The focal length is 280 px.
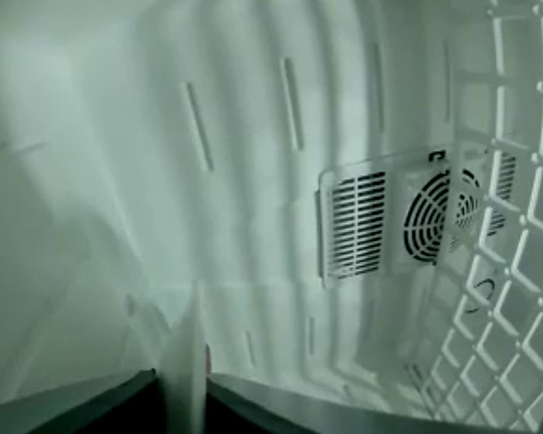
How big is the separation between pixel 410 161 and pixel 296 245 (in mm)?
97

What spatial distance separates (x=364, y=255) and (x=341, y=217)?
43 mm

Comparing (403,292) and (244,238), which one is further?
(403,292)

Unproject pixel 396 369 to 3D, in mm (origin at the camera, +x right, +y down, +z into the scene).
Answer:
(139, 155, 286)

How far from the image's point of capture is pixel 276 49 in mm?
145

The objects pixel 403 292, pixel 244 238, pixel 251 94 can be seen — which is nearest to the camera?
pixel 251 94

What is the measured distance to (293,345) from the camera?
26.5 cm

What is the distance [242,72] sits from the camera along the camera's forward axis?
0.146m

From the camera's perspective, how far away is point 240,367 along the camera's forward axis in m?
0.270

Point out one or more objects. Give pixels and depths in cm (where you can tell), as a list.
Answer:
- white plate (184, 332)
- fan vent (399, 217): 21.6 cm

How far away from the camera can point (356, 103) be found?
17.0 centimetres

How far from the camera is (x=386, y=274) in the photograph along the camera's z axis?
0.795 ft

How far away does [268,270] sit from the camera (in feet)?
0.709

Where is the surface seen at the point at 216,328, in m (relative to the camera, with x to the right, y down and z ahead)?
(-0.044, 0.098, 0.237)

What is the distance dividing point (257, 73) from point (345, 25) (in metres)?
0.057

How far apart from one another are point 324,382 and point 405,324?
101 millimetres

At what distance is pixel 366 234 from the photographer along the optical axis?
220mm

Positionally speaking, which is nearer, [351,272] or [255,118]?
[255,118]
